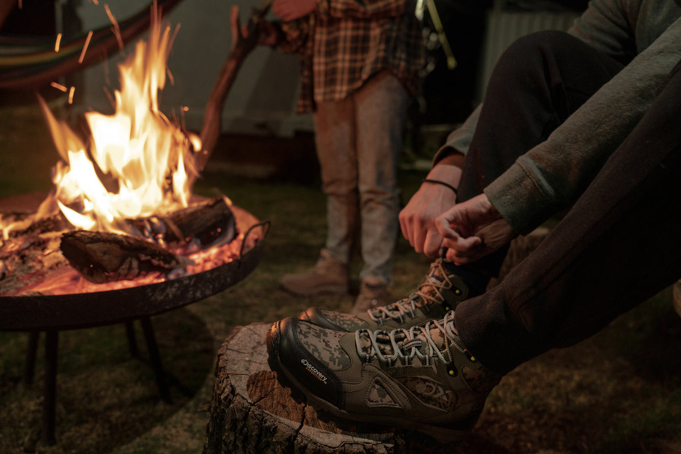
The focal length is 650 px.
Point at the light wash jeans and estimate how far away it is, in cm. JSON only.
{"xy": [364, 171], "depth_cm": 191.0}
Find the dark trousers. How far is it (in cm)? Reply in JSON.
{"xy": [528, 112], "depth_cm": 107.6}
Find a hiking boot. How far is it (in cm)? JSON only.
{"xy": [385, 375], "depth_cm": 97.8}
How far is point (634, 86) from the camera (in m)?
0.909
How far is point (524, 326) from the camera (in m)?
0.886
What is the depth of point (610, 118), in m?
0.917
